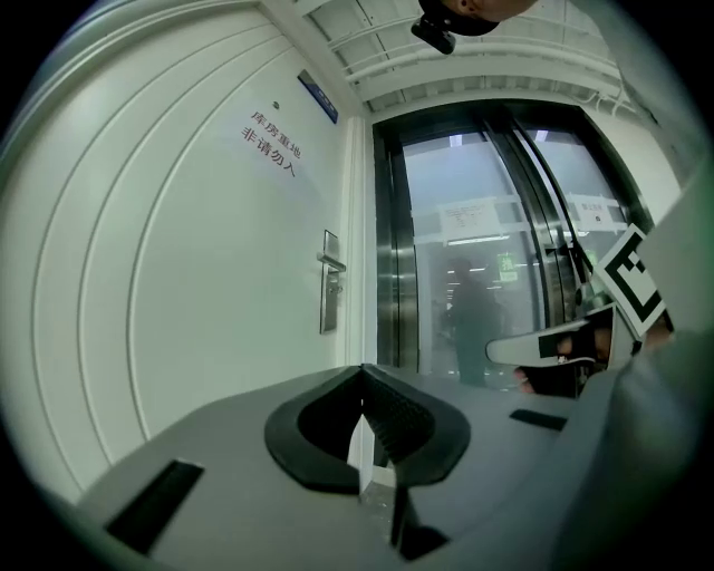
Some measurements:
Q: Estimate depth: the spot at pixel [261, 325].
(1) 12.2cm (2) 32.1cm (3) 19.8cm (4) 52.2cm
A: 2
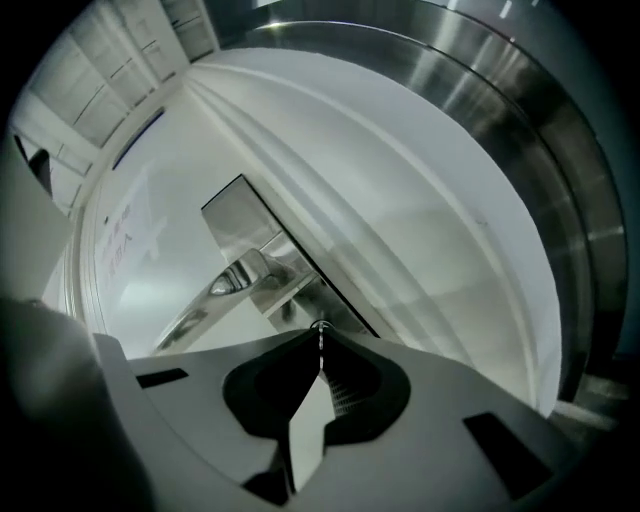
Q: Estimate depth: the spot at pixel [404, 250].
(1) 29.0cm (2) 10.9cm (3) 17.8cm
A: 2
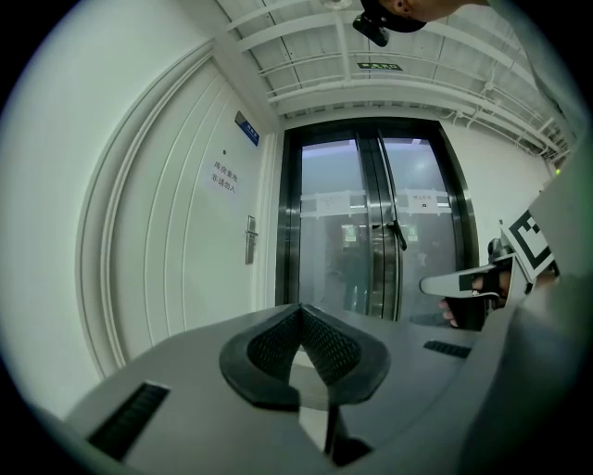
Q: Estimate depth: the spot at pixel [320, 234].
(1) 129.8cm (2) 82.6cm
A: 1
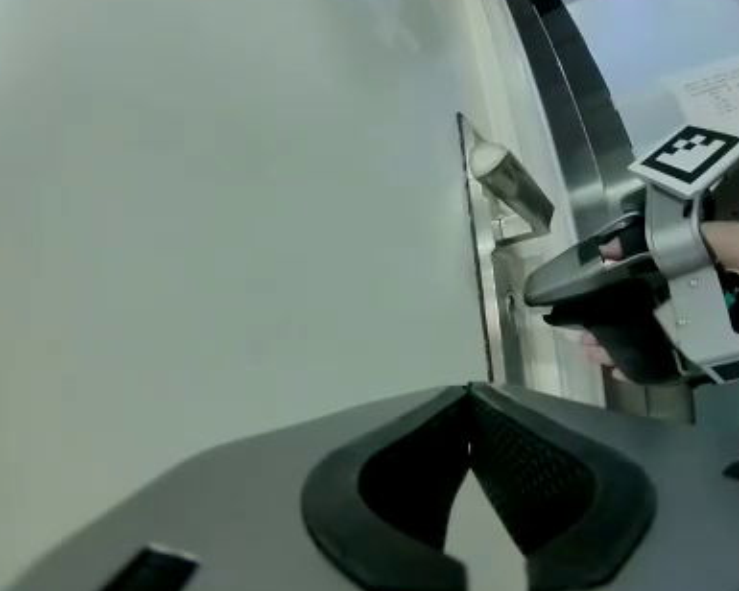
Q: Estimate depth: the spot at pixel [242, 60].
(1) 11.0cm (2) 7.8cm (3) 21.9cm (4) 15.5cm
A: 1
